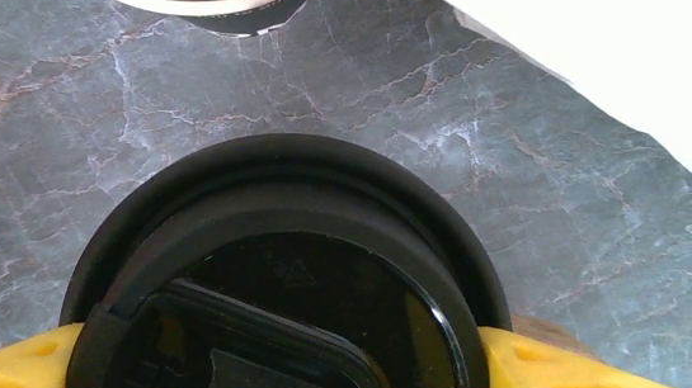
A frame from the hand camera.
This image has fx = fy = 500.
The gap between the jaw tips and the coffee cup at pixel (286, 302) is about 2 centimetres.
